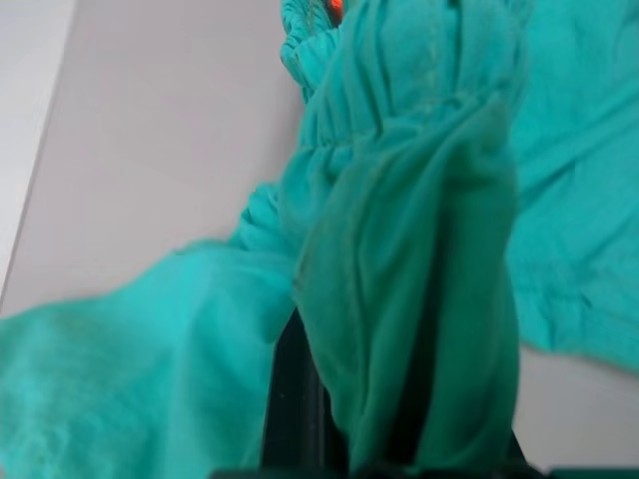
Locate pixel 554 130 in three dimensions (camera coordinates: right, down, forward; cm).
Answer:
(10.6, -4.8, 17.3)

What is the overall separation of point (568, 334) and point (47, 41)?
1.334 ft

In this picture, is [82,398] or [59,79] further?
[59,79]

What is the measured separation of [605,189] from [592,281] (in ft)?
0.14

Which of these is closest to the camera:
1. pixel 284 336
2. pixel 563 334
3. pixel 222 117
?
pixel 284 336

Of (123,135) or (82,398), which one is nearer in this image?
(82,398)

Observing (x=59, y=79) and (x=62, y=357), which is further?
(x=59, y=79)

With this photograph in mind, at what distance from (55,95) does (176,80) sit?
3.73 inches

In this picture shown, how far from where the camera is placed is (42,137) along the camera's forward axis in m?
0.27

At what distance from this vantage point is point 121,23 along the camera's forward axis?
31.2cm

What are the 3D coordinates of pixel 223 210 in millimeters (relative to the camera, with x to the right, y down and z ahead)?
(-52, -16, 221)

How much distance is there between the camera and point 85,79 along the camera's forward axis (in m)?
0.29

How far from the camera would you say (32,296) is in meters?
0.22

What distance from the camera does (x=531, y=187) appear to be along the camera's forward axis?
0.540 feet

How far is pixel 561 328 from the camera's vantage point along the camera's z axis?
0.15 meters

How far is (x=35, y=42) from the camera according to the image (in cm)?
31.9

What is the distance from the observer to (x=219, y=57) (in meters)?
0.28

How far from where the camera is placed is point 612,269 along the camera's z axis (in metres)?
0.15

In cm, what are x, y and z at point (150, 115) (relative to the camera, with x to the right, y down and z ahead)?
(-11.1, -8.2, 26.2)

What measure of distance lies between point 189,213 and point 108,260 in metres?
0.05

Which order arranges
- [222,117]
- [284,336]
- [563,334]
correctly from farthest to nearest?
[222,117], [563,334], [284,336]

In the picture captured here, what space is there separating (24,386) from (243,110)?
0.19m
